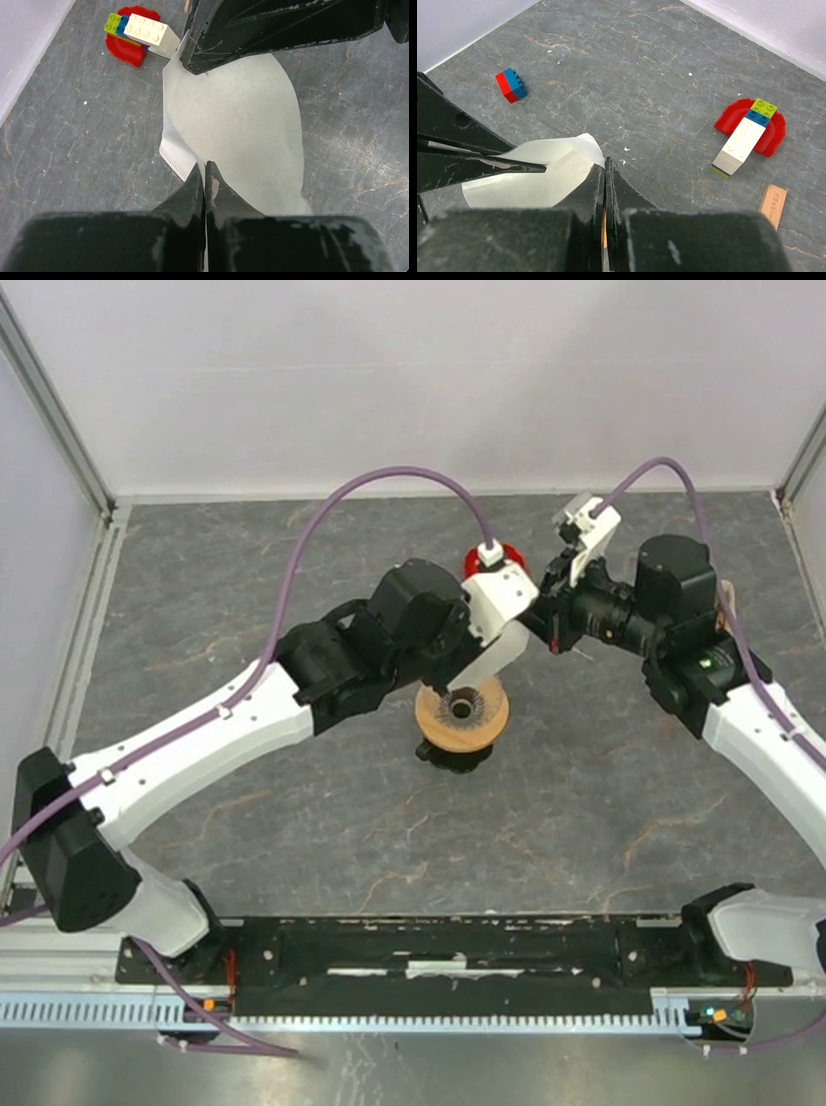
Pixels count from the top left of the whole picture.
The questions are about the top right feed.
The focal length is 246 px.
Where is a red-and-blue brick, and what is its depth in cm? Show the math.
Pixel: (510, 85)
Endpoints: (504, 70), (519, 99)
Size in pixels = √((519 − 504)² + (99 − 70)²) = 33 px
True size ≈ 7.0 cm
Distance from the camera = focal length × true size / size in pixels = 246 × 7.0 / 33 = 52.2 cm
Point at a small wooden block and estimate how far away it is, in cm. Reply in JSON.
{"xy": [773, 205], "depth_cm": 35.0}
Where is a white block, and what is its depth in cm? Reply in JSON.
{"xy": [751, 127], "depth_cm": 34.0}
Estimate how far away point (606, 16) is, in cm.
60.3
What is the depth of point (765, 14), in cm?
47.9
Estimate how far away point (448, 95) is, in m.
0.57
